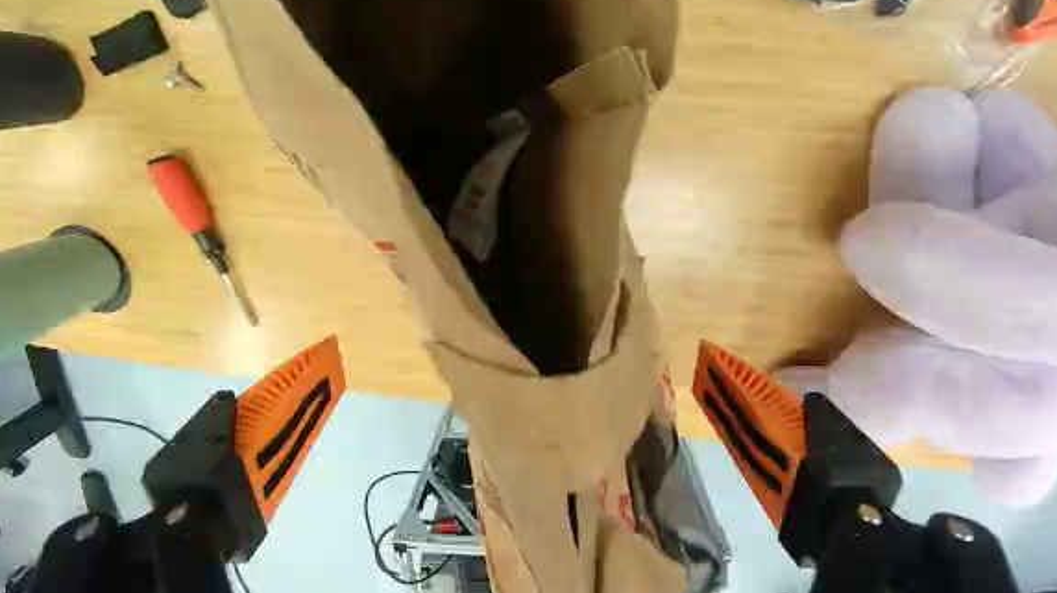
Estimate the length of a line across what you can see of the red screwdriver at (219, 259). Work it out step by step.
Real size ≈ 16.9 cm
Endpoints: (162, 158), (256, 323)
Size in pixels = √((256 − 162)² + (323 − 158)²) = 190 px
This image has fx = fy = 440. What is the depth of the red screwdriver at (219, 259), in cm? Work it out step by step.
Distance from the camera = focal length × real size / size in pixels = 440 × 16.9 / 190 = 39.1 cm
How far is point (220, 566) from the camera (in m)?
0.09
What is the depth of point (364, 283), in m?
0.41
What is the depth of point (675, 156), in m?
0.35
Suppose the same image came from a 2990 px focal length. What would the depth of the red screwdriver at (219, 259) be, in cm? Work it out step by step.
Distance from the camera = focal length × real size / size in pixels = 2990 × 16.9 / 190 = 266.0 cm
